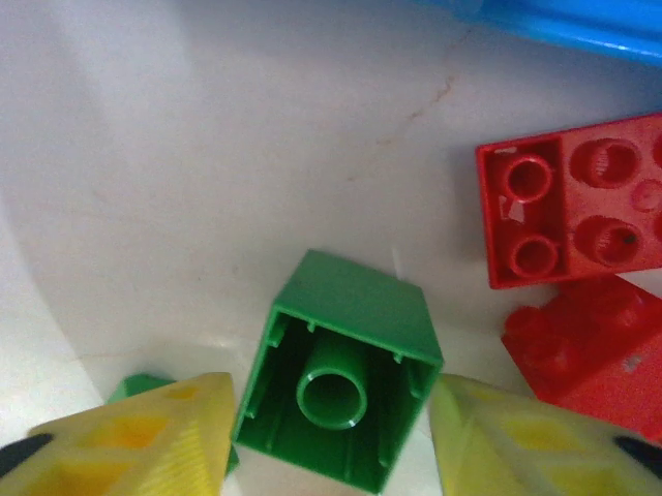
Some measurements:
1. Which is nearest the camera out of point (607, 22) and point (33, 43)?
I'd say point (607, 22).
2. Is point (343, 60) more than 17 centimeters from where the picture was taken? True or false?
False
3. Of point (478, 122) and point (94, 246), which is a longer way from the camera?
Looks like point (94, 246).
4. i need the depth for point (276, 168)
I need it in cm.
Around 10.7 centimeters.
